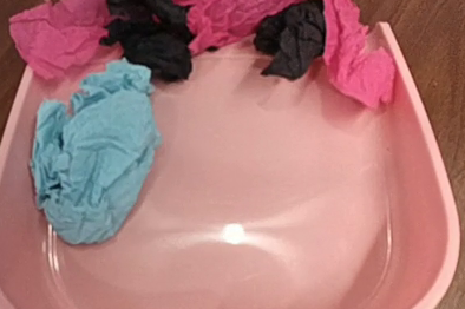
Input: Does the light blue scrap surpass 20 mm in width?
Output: yep
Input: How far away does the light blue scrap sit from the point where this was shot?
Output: 121 mm
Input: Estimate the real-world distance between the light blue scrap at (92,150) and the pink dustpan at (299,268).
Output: 76 mm
